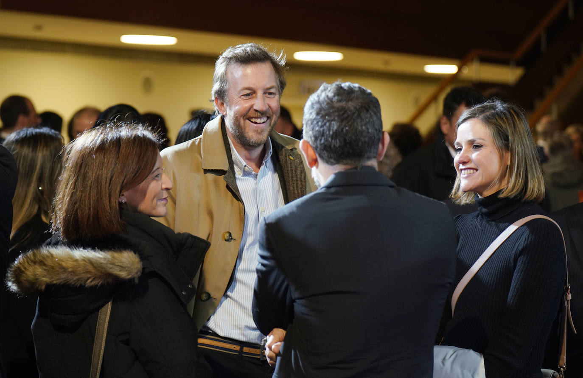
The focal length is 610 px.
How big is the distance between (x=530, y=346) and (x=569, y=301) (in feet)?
0.94

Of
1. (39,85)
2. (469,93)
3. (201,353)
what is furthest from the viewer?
(39,85)

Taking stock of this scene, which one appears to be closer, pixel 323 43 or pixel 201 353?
pixel 201 353

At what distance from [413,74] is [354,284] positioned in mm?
11404

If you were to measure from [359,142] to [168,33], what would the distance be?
6.64 meters

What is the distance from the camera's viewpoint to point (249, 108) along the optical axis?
2.47 metres

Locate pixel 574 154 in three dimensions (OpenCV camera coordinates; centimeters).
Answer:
(283, -35, 610)

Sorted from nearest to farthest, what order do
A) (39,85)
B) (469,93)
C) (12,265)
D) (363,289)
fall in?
(363,289) < (12,265) < (469,93) < (39,85)

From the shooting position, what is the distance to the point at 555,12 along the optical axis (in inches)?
389

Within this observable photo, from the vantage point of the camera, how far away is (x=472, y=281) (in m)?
2.16

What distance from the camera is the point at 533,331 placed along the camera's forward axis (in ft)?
6.56

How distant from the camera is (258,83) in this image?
2496 millimetres

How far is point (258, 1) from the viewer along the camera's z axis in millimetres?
8078

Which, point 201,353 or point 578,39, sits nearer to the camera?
point 201,353

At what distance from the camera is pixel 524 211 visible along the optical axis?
2170 millimetres

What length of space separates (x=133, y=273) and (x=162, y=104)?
8.29m

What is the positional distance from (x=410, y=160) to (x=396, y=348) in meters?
2.97

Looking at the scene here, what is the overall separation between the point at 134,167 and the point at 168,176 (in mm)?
464

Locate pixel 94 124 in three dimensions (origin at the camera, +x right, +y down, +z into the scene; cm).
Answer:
(-115, -38, 355)

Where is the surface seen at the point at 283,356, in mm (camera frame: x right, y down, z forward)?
(-23, 455, 1663)

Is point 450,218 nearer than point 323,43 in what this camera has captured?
Yes

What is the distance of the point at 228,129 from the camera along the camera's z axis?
8.34 ft

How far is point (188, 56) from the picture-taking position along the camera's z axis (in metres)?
9.80
